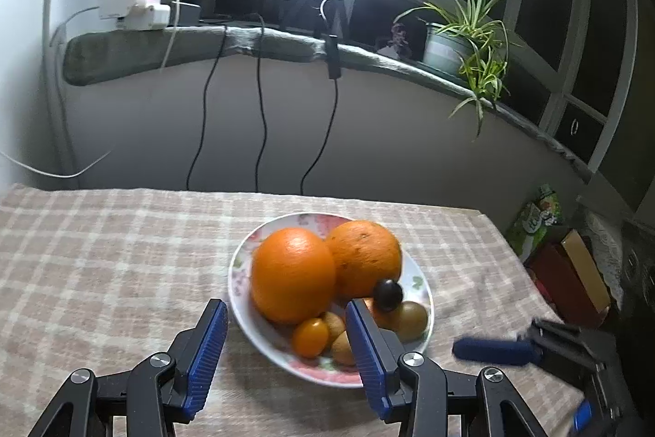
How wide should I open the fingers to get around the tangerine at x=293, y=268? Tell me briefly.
The tangerine at x=293, y=268: about 5.9 cm.

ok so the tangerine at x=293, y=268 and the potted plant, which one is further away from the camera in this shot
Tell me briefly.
That's the potted plant.

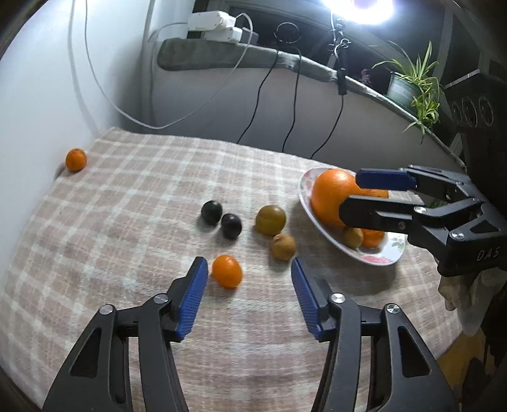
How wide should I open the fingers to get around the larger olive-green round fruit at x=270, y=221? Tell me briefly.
The larger olive-green round fruit at x=270, y=221: about 3.2 cm.

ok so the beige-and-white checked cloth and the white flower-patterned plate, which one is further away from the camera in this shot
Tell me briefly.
That's the white flower-patterned plate.

